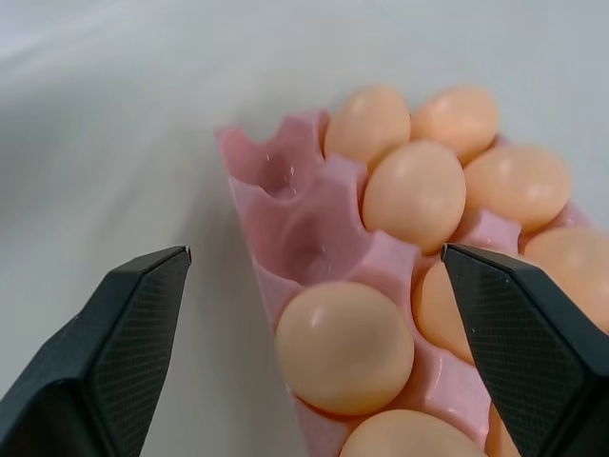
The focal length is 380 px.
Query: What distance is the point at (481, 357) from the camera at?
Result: about 84 mm
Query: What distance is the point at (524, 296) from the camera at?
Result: about 69 mm
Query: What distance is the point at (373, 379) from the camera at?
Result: about 108 mm
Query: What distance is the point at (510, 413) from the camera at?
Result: about 73 mm
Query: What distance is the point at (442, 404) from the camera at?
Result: about 111 mm
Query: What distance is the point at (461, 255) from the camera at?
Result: about 95 mm
